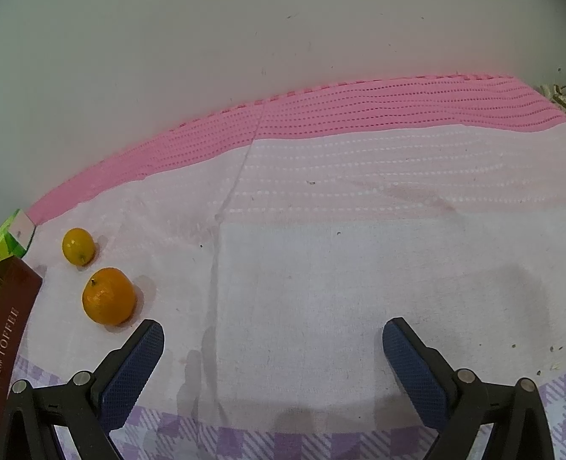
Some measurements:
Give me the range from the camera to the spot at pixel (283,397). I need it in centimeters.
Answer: ~9.7 centimeters
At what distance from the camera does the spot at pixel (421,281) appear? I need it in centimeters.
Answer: ~11.8 centimeters
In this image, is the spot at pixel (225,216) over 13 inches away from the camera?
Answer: No
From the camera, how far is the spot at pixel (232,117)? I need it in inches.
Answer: ~13.2 inches
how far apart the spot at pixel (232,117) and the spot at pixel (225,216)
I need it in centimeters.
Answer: ~21.2 centimeters
